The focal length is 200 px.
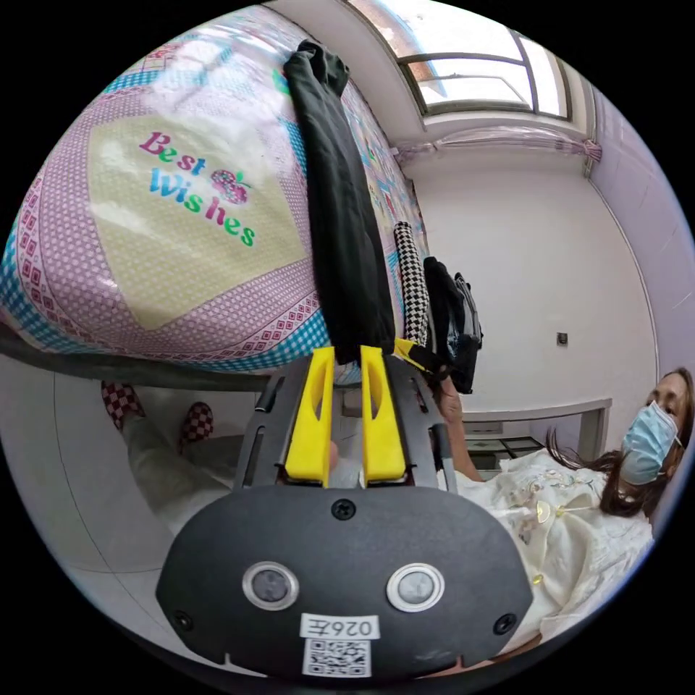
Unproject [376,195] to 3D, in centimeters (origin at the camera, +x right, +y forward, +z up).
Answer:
(6.3, 41.6, 39.5)

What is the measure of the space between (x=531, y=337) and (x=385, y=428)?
56.69 inches

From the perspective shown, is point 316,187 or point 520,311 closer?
point 316,187

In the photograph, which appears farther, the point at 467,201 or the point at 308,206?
the point at 467,201

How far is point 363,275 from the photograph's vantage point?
19.9cm

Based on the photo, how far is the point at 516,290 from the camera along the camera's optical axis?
1.04 m

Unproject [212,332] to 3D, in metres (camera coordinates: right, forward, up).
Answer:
(-0.082, 0.104, 0.013)

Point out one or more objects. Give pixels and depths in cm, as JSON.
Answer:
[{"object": "black pants", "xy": [340, 217], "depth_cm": 18.0}]

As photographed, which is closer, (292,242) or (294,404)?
(294,404)

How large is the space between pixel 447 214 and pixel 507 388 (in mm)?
1390

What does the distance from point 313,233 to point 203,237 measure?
0.12 metres

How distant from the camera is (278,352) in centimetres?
15.3

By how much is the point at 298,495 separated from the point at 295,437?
0.03m

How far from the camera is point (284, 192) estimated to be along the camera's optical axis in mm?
145

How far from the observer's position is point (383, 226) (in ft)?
1.41

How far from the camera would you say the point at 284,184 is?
0.469 ft

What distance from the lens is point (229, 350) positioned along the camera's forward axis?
12.1 centimetres

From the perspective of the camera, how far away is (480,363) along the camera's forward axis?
113.5 centimetres
